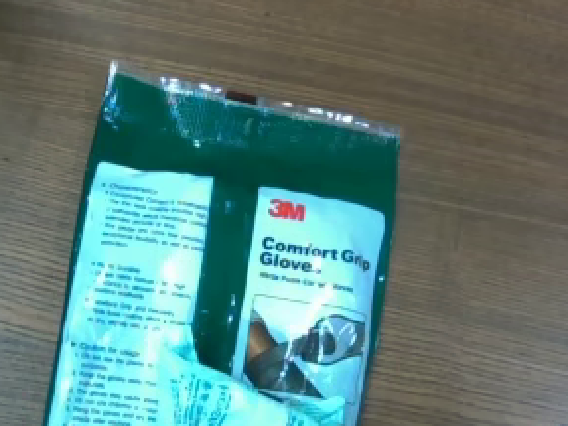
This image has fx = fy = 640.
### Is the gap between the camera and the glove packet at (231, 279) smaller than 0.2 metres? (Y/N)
N

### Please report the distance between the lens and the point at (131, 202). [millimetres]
Around 268 millimetres.

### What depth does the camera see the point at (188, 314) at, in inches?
Roughly 10.2 inches.

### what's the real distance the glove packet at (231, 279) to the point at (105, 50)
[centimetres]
Around 12.1 centimetres.

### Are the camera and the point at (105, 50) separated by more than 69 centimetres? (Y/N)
N

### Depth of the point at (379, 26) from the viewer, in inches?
I'd say 12.8 inches.

